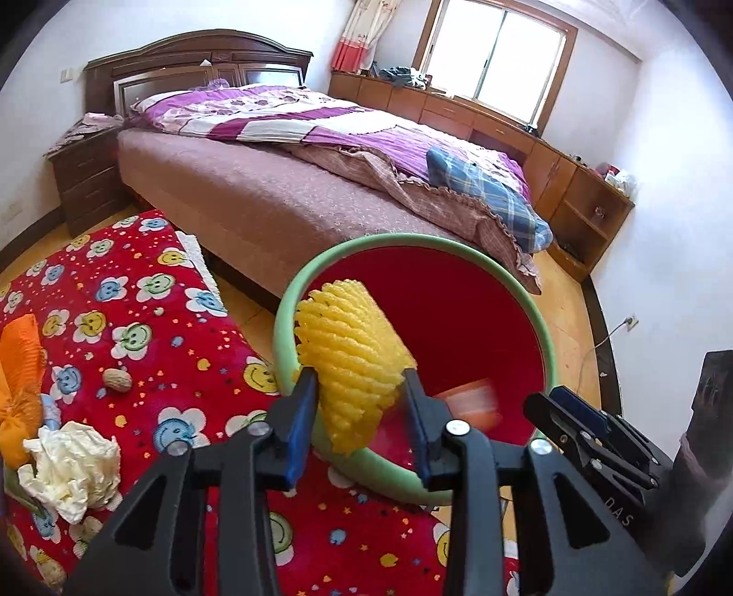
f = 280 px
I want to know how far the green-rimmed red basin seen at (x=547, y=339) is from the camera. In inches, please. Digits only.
8.7
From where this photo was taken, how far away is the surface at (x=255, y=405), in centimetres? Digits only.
14.7
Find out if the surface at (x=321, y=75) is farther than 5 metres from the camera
Nope.
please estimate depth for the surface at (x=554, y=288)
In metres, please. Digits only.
1.511
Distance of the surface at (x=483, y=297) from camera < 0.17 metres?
Nope.
